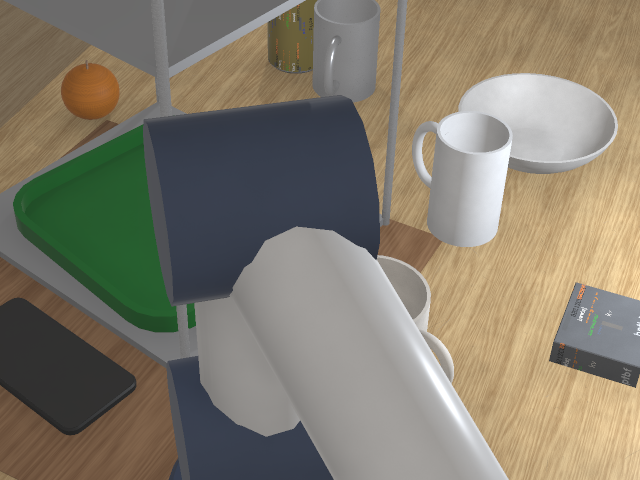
depth order the phone near 57,369 vs the mug near 345,48 - farther:
The mug.
depth order the bowl near 546,120 vs the point at 188,266 - farther:
The bowl near 546,120.
depth order the point at 222,103 vs the point at 538,275 - farther:
The point at 222,103.
depth order the point at 157,162 vs the point at 57,355 - farther:
The point at 57,355.
depth order the point at 378,61 vs the point at 334,378 - farther:
The point at 378,61.
